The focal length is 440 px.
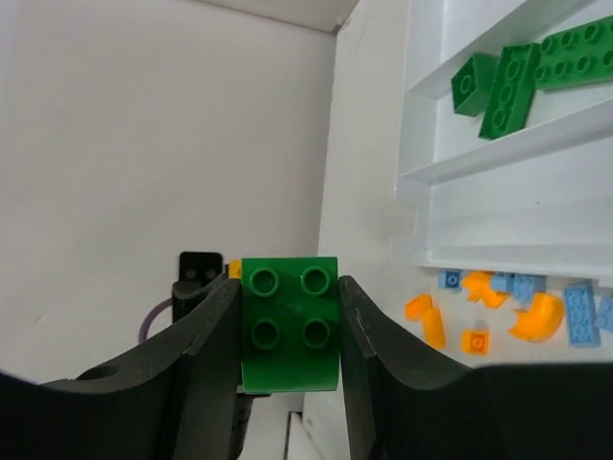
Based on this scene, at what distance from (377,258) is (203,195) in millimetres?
403

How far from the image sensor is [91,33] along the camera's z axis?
75.6 cm

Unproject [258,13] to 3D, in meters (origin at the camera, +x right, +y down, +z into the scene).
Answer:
(-0.091, -0.407, 0.821)

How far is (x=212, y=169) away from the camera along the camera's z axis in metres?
0.80

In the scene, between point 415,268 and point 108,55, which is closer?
point 415,268

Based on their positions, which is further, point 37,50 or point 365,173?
point 37,50

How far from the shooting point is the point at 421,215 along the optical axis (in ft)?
1.30

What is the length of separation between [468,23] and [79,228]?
2.170ft

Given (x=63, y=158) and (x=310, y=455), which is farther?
(x=63, y=158)

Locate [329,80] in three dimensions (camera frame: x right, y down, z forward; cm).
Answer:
(4.5, -29.7, 87.1)

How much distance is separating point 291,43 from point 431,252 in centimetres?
62.1

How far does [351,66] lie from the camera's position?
0.69m

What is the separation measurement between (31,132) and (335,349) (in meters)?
0.78

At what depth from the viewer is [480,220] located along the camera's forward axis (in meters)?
0.32

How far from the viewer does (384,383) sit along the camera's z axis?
0.209ft

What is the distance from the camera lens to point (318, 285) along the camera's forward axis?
13.8cm

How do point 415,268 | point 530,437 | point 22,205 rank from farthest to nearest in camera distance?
point 22,205 > point 415,268 > point 530,437

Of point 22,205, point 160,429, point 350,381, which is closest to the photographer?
point 160,429

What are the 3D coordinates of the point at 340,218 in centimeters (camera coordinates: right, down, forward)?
(5.1, -1.8, 66.0)

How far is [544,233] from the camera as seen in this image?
0.852 feet

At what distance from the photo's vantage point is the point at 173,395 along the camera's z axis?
0.07 metres

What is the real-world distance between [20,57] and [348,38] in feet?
1.80

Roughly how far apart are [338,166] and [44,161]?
0.49m
